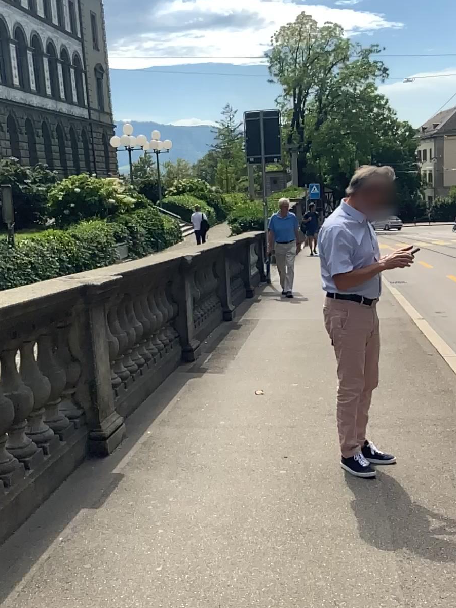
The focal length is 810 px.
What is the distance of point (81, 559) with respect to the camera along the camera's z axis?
3.30 metres

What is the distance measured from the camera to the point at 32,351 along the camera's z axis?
417 centimetres

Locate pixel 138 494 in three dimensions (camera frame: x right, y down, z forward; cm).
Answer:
(-45, 97, 404)

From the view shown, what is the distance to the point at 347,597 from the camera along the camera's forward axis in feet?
9.72

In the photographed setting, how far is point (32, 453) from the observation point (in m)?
4.07

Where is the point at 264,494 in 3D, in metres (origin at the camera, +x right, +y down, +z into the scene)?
(0.18, 0.96, 4.01)

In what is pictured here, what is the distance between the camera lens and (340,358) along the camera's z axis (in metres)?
4.40

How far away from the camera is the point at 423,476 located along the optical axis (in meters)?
4.26

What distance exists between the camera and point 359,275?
4.30m

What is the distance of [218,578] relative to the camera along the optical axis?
3126 mm

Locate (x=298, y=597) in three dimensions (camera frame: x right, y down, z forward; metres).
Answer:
(0.26, 1.10, 2.97)

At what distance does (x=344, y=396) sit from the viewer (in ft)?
14.6

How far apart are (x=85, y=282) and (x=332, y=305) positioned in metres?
1.42
